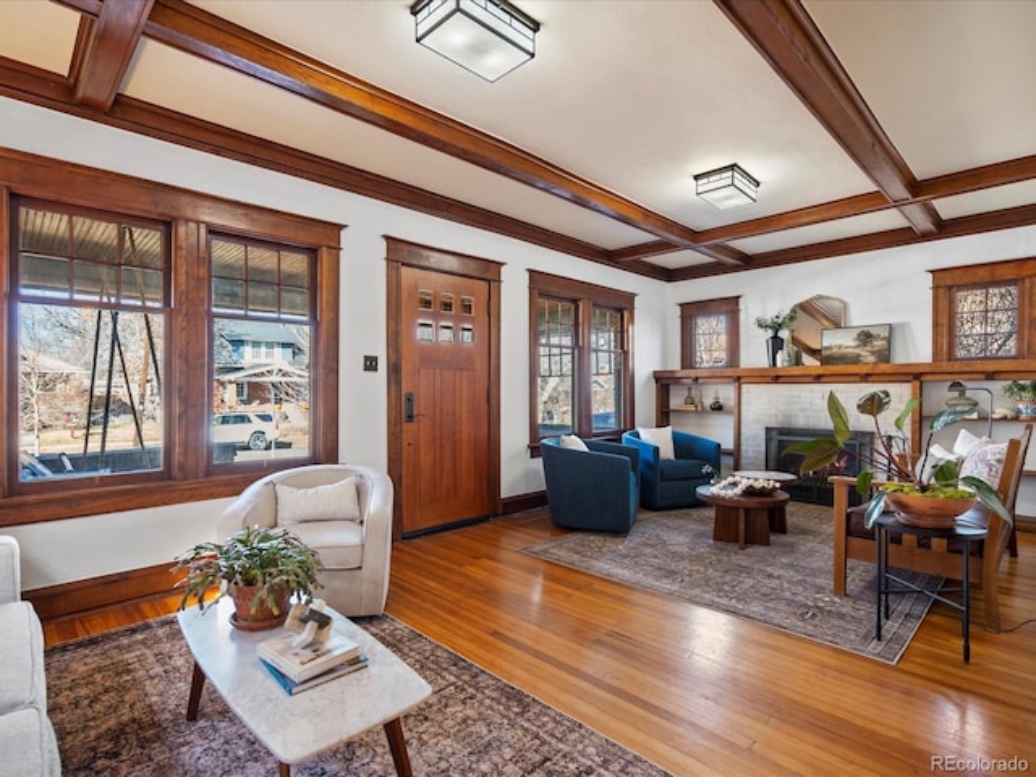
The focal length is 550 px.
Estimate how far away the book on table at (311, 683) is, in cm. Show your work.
Edges: (264, 668), (367, 664)
Real size ≈ 30.6 cm
Apparent size = √((367 - 264)² + (668 - 664)²) = 103 px
Depth = focal length · real size / apparent size = 550 · 30.6 / 103 = 163.4 cm
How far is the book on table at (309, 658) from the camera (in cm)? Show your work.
Edges: (257, 649), (362, 650)
Real size ≈ 31.6 cm
Apparent size = √((362 - 257)² + (650 - 649)²) = 105 px
Depth = focal length · real size / apparent size = 550 · 31.6 / 105 = 165.5 cm
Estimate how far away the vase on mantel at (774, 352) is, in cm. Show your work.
Edges: (775, 334), (775, 367)
Real size ≈ 38.6 cm
Apparent size = 367 - 334 = 33 px
Depth = focal length · real size / apparent size = 550 · 38.6 / 33 = 643.3 cm
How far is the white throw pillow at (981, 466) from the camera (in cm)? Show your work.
Edges: (1005, 442), (993, 488)
Real size ≈ 26.6 cm
Apparent size = √((1005 - 993)² + (488 - 442)²) = 48 px
Depth = focal length · real size / apparent size = 550 · 26.6 / 48 = 304.8 cm
